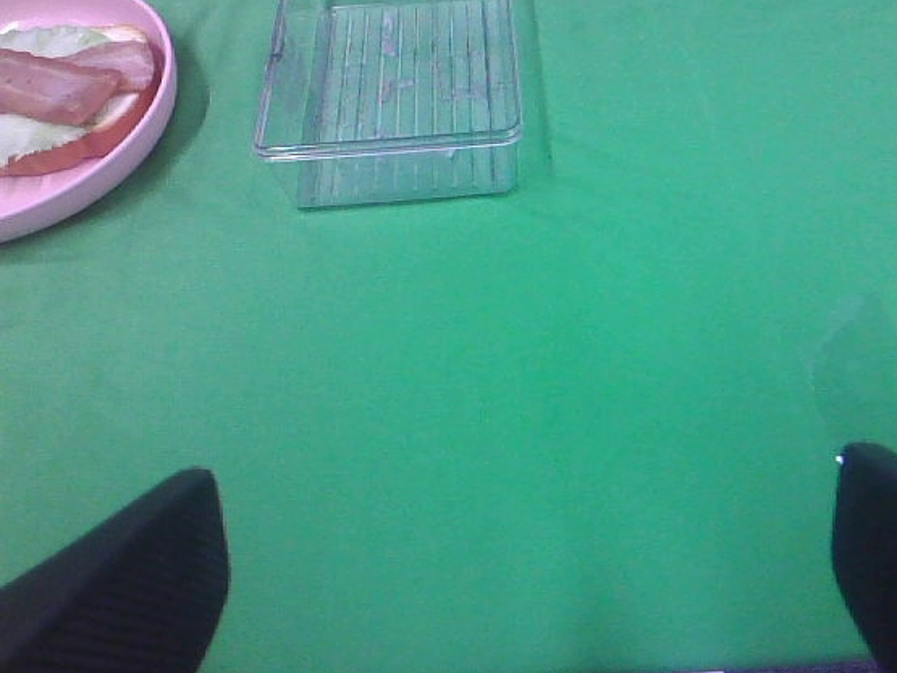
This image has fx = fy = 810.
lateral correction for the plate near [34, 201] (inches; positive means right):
-9.2
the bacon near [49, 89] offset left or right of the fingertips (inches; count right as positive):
-9.9
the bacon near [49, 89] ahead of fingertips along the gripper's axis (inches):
14.5
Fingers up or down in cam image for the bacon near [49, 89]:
up
